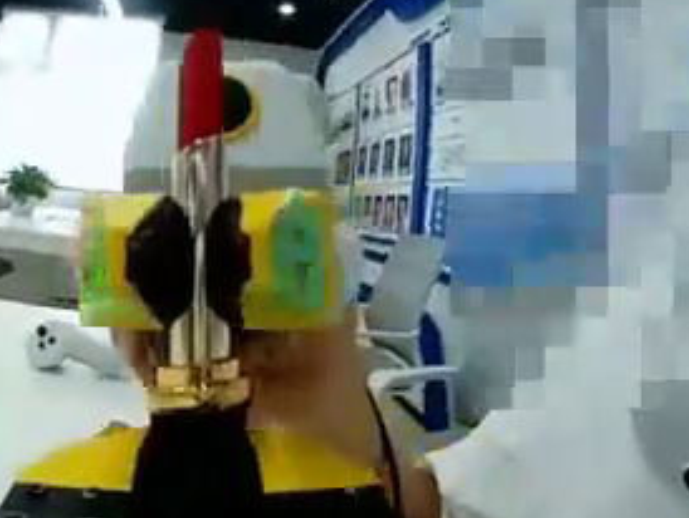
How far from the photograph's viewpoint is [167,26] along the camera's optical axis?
453.4 centimetres

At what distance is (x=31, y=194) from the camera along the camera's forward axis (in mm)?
2696

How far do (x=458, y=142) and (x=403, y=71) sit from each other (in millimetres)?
990

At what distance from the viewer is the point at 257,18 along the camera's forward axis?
4.729 m

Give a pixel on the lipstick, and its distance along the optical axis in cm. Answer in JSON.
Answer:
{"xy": [194, 375], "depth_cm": 9.4}

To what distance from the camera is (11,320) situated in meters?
0.714

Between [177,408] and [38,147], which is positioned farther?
[38,147]

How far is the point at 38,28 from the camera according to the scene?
4.011m

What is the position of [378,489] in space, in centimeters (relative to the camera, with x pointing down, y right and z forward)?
(4.0, 0.8, 8.8)

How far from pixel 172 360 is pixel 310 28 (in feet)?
17.156

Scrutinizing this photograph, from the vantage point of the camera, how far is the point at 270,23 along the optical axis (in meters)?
4.813

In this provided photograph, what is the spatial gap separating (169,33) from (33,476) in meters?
5.228

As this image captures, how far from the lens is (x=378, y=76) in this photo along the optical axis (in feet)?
11.544

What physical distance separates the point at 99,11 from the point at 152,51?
2.219 feet

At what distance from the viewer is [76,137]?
419.8cm

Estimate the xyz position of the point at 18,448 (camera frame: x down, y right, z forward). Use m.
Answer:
(0.175, -0.262, 0.372)

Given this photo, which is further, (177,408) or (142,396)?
(142,396)

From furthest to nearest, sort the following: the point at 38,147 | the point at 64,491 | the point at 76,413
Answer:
the point at 38,147
the point at 76,413
the point at 64,491
